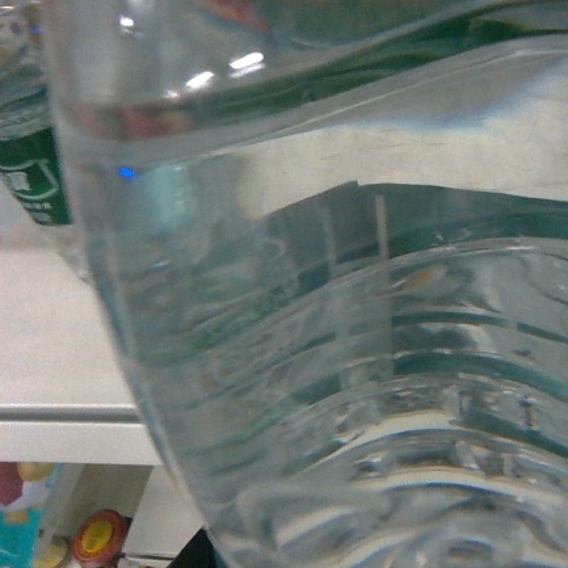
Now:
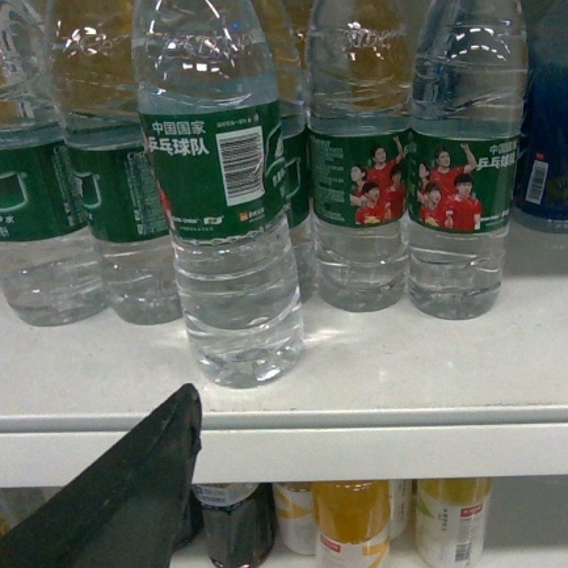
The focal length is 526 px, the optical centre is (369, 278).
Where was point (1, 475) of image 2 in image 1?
[88, 444]
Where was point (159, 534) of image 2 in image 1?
on the gripper
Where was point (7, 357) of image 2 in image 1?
[78, 328]
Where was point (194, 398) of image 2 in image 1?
on the gripper
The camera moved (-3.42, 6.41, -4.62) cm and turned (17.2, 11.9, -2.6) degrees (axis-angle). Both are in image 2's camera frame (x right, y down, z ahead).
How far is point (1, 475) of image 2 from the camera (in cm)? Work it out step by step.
In image 1: (88, 444)
Lens distortion: small
Without the rotation = (88, 444) rotated by (-17.2, -11.9, 2.6) degrees = (-158, 671)
Parallax in y = 671 - 475 = 196 px
Pixels from centre = 671 - 278 = 393 px
Depth = (focal length * move down - pixels from centre * move ahead) / parallax = (526 * 6.41 - 393 * (-4.62)) / 196 = (3371.66 - (-1815.66)) / 196 = 5187.32 / 196 = 26.5 cm
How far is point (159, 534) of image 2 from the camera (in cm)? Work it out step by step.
In image 1: it moves with the camera, so can't triangulate
Depth ≈ 8.2 cm
